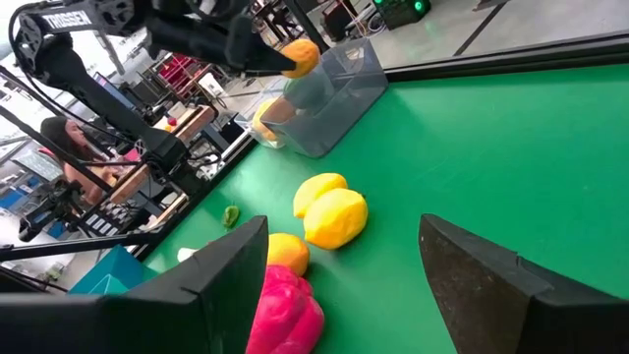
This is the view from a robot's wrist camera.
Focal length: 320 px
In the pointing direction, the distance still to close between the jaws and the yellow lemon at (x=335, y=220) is 17.9 centimeters.
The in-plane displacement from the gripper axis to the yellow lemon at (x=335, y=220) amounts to 1.1 centimeters right and 9.3 centimeters down.
